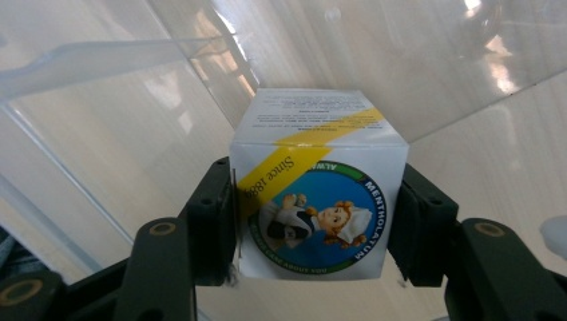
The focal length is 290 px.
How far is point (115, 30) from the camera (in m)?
0.14
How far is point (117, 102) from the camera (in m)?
0.15
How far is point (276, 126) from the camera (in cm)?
8.4
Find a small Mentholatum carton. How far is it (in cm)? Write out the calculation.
Position in the image: (320, 150)
Endpoints: (234, 185), (399, 185)
Apparent size = 399 - 234 = 165 px
Real size: about 4.5 cm
Distance from the camera = focal length * real size / apparent size = 290 * 4.5 / 165 = 7.9 cm
